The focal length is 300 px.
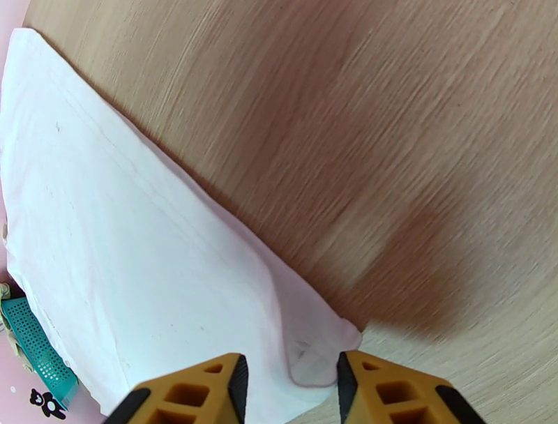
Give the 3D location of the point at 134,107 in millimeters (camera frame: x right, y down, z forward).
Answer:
(-72, -51, 113)

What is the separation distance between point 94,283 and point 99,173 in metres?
0.102

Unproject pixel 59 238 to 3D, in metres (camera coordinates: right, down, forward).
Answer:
(-0.213, 0.018, 0.203)

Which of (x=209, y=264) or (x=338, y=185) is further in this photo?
(x=209, y=264)

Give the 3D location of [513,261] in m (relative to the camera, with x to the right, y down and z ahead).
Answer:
(0.070, 0.013, 0.070)

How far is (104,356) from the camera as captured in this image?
0.253m

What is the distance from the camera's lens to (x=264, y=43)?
0.081 m

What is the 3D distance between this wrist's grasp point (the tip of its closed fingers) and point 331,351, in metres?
0.018

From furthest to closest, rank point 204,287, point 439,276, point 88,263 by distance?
point 88,263, point 204,287, point 439,276

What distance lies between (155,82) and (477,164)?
123mm

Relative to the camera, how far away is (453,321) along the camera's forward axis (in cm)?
8.4

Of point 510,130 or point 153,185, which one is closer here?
point 510,130

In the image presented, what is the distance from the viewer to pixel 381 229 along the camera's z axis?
0.086 meters

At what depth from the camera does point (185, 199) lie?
4.53 inches

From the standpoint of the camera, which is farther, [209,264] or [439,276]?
[209,264]

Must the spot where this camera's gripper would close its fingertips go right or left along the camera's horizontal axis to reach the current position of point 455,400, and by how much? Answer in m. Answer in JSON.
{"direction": "right", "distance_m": 0.039}

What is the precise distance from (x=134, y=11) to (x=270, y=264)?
137mm

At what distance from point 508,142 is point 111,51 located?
17.4cm

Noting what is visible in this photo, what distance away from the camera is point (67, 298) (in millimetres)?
252

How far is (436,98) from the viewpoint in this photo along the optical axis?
67 millimetres

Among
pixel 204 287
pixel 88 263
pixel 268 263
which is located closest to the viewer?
pixel 268 263

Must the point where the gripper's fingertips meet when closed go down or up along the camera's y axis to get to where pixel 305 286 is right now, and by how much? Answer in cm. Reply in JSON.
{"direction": "up", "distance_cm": 2.5}

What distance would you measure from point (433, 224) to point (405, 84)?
0.041 m

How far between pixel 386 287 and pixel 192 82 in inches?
3.95

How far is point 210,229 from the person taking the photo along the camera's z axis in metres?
0.114

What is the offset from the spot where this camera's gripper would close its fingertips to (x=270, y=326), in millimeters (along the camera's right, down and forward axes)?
(-10, -6, 23)

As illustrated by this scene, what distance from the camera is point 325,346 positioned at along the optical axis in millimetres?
103
